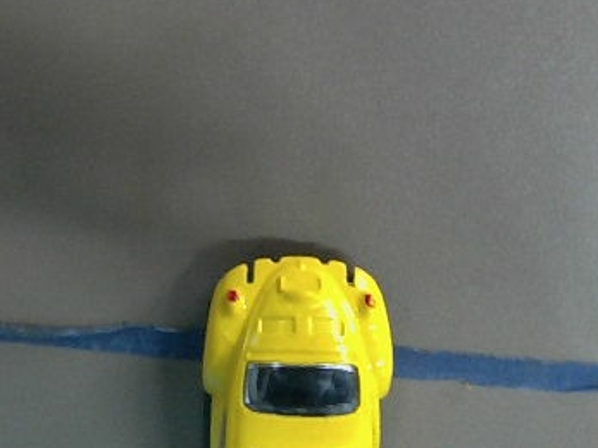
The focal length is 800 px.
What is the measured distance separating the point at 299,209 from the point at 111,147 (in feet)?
0.164

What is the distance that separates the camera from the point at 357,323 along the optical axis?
0.634ft

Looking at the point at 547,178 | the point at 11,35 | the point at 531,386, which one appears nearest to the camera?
the point at 11,35

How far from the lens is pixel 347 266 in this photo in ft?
0.692

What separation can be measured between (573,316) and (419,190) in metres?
0.055

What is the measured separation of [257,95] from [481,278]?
0.250 ft

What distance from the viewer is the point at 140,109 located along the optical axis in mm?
192

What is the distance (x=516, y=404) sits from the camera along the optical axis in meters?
0.230

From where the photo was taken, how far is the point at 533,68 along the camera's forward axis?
0.193 meters

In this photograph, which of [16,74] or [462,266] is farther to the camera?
[462,266]

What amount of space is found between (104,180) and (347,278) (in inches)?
2.61

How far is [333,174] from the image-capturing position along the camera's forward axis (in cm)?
20.1

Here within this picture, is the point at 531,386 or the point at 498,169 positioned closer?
the point at 498,169

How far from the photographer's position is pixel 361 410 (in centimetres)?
18.6

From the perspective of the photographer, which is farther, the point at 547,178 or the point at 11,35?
the point at 547,178

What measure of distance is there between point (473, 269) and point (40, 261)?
0.371ft

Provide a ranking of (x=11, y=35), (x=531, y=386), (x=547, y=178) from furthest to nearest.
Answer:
(x=531, y=386) > (x=547, y=178) > (x=11, y=35)

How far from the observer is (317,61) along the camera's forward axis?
18.9 cm

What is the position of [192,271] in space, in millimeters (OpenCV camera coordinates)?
(-28, 12, 210)

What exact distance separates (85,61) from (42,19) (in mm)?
14

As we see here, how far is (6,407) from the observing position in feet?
0.733

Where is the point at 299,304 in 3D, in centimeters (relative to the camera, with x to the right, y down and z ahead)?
(0.0, 1.9, 19.0)

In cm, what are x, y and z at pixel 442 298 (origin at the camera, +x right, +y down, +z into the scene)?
(3.7, 1.9, 21.6)
